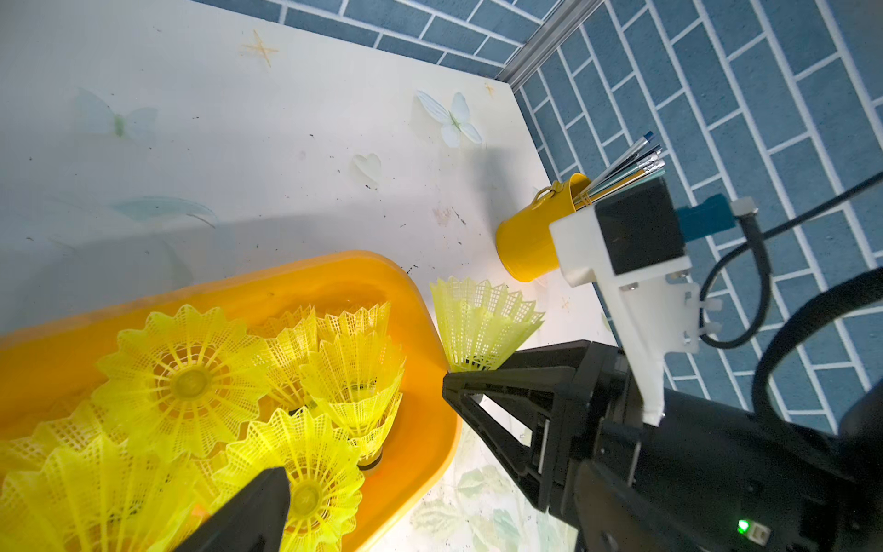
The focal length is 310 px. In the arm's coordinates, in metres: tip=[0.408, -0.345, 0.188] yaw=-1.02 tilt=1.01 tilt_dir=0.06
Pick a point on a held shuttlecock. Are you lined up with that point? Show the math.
Held shuttlecock: pixel (482, 325)
Spot straight below the gripper: (320, 450)
Gap right in the picture ≈ 0.067 m
Gap up in the picture ≈ 0.063 m
Picture right, in the arm's axes = (cos(yaw), sin(yaw)) = (cos(-1.02), sin(-1.02)) = (0.523, -0.852)
Picture up, in the arm's axes = (-sin(yaw), cos(yaw)) = (0.852, 0.523)
Move = gap right · picture right + gap up · picture up = 0.067 · (0.523, -0.852) + 0.063 · (0.852, 0.523) = (0.089, -0.024) m
Goal = tip + move = (0.408, -0.345) + (0.089, -0.024) = (0.497, -0.369) m
Distance to move = √(0.089² + (-0.024)²) = 0.092 m
Lined up (within 0.02 m)? 0.092 ≥ 0.02, so no
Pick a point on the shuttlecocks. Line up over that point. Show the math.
Shuttlecocks: pixel (186, 382)
Spot straight below the gripper: (320, 450)
Gap right in the picture ≈ -0.068 m
Gap up in the picture ≈ 0.031 m
Picture right, in the arm's axes = (cos(yaw), sin(yaw)) = (cos(-1.02), sin(-1.02)) = (0.523, -0.852)
Picture up, in the arm's axes = (-sin(yaw), cos(yaw)) = (0.852, 0.523)
Move = gap right · picture right + gap up · picture up = -0.068 · (0.523, -0.852) + 0.031 · (0.852, 0.523) = (-0.009, 0.074) m
Goal = tip + move = (0.408, -0.345) + (-0.009, 0.074) = (0.399, -0.271) m
Distance to move = √((-0.009)² + 0.074²) = 0.075 m
Lined up to begin with (within 0.02 m)? 0.075 ≥ 0.02, so no
